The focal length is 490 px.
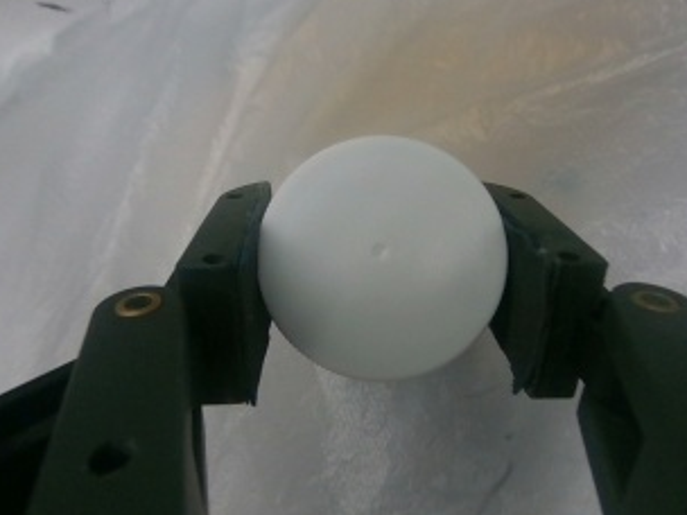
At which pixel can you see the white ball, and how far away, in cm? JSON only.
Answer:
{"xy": [380, 256], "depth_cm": 9.2}

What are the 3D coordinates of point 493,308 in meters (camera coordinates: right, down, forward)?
(0.028, 0.010, 0.093)

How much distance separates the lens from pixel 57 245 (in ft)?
0.632

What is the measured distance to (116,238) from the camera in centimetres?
18.2

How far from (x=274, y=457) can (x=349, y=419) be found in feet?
0.077

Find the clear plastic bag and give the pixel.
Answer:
[599,109]

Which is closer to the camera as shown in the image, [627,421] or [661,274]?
[627,421]

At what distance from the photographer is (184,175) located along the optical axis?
7.19 inches

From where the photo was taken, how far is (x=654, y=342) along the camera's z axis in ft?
0.223

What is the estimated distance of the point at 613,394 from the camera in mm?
74

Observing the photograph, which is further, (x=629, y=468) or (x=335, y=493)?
(x=335, y=493)

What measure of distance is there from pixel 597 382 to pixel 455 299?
2.7 centimetres

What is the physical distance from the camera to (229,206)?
0.334ft

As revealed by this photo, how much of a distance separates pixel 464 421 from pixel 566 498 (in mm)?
27

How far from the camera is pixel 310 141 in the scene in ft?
0.564

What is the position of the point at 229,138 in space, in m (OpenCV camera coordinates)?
(-0.043, -0.044, 0.182)

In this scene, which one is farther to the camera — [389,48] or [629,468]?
[389,48]

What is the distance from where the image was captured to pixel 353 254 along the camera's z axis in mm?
93

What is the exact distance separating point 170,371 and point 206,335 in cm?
1.9
